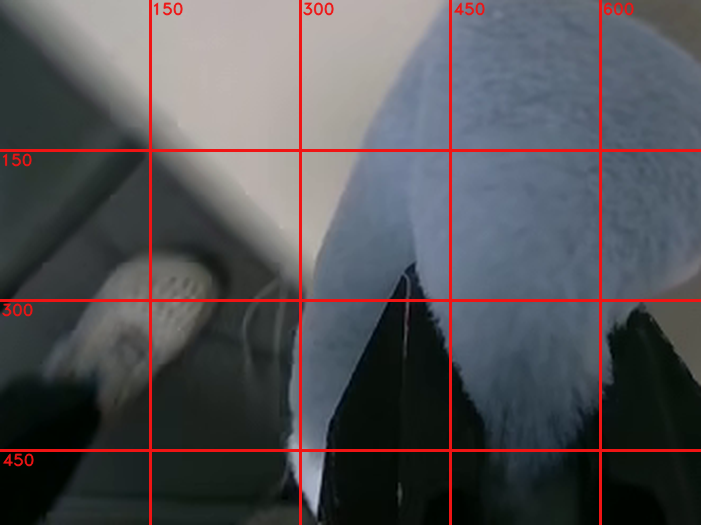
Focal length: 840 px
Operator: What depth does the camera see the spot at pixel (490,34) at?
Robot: 0.110 m
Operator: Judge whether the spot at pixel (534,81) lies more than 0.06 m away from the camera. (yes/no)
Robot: yes
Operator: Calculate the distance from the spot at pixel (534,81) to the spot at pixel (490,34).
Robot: 0.010 m
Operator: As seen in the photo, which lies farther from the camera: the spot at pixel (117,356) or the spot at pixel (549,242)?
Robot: the spot at pixel (117,356)
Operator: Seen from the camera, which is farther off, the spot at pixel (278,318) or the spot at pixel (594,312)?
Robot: the spot at pixel (278,318)
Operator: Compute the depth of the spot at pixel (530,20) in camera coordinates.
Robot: 0.111 m
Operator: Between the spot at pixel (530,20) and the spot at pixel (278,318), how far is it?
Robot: 1.106 m
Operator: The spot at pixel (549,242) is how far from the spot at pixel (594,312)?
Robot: 0.010 m
